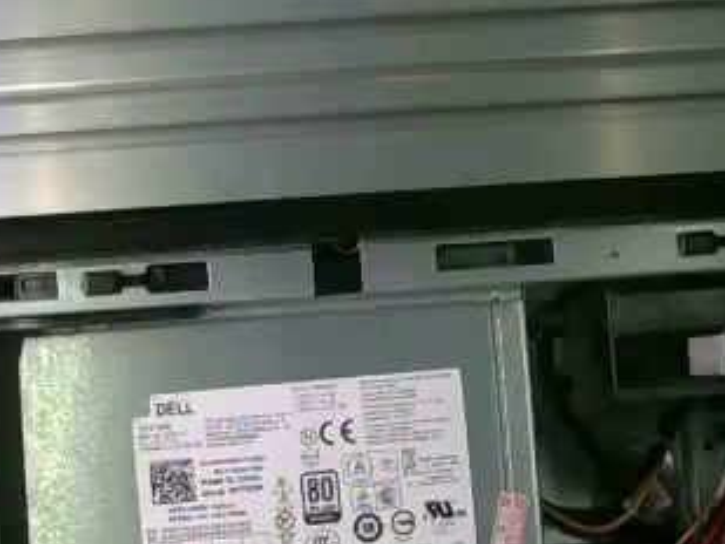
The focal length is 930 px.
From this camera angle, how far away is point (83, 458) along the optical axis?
20.7 centimetres

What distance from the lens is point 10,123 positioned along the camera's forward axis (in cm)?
37.5

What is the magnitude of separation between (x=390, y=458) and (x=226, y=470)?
0.125ft

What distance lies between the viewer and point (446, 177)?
387 millimetres

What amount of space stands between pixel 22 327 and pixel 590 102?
26.8cm

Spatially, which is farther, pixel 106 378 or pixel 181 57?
pixel 181 57

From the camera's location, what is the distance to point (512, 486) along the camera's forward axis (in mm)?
216

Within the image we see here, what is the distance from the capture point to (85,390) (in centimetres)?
20.9

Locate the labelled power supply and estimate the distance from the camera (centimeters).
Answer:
[254,474], 21.1 centimeters

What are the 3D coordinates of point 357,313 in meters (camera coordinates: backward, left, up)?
(-0.217, 0.001, -0.010)

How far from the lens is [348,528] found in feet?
0.692

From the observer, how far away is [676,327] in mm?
229

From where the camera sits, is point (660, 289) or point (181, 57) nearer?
point (660, 289)

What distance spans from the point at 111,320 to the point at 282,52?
206mm

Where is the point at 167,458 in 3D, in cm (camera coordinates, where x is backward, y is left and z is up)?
(-20.9, 4.5, -4.3)

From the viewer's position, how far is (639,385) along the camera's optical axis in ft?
0.739

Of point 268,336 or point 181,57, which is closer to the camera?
point 268,336

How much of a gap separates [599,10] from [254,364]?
259mm
